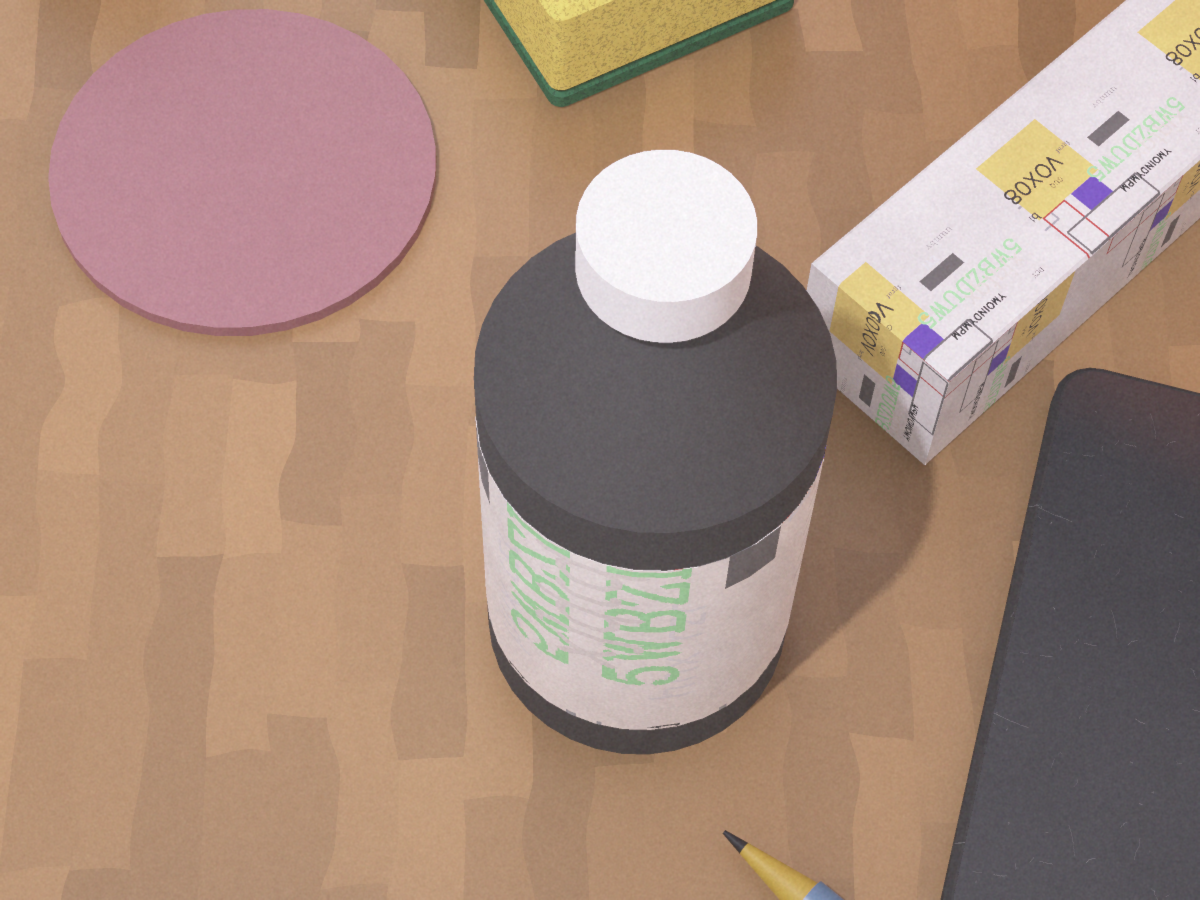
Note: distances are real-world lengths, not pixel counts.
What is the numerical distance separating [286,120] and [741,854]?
21.7cm

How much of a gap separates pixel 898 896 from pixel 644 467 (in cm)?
13.9

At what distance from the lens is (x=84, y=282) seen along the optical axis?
570mm

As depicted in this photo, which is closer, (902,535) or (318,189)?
(902,535)

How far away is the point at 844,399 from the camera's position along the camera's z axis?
558 mm

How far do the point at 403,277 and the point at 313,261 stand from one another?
0.072 feet

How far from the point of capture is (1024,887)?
1.623 feet

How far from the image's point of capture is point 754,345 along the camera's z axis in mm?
410

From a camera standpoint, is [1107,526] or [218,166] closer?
[1107,526]

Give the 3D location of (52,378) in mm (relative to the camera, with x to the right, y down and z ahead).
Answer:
(-129, -17, 557)

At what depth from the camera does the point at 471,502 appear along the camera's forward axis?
544 millimetres

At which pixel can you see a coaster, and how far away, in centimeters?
[243, 172], 58.1 centimeters

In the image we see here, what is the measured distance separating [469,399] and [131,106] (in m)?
0.12

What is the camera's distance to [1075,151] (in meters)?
0.54

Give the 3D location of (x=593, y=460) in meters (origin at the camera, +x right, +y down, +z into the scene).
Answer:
(-0.001, 0.002, 0.414)

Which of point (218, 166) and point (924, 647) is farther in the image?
point (218, 166)

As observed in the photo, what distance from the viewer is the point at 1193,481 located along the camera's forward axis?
54.0 centimetres

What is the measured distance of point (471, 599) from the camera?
533 mm
